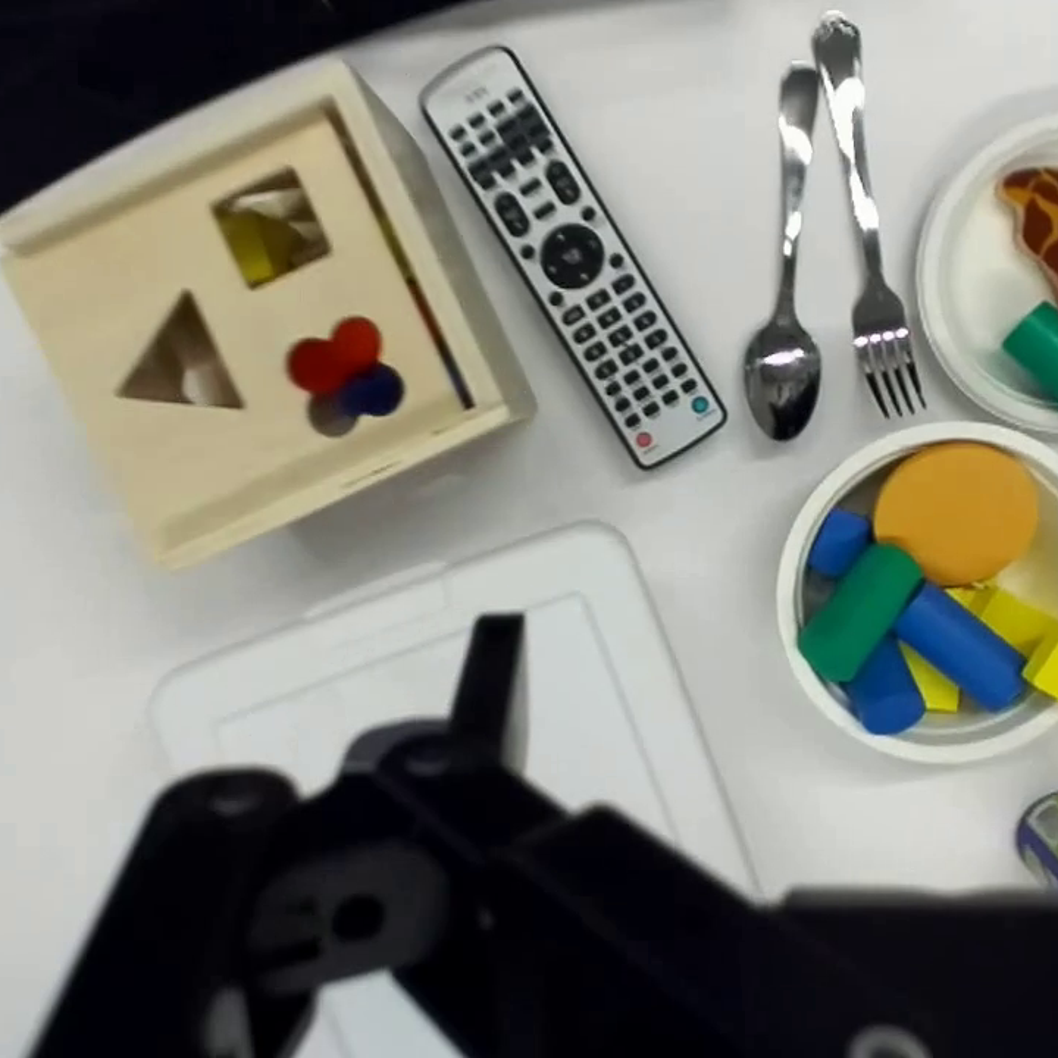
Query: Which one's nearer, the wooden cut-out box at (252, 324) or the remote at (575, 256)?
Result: The wooden cut-out box.
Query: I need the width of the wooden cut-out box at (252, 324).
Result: 15.0 cm.
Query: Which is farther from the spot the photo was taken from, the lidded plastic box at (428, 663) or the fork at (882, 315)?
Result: The fork.
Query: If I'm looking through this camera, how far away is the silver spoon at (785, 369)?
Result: 51.5 cm.
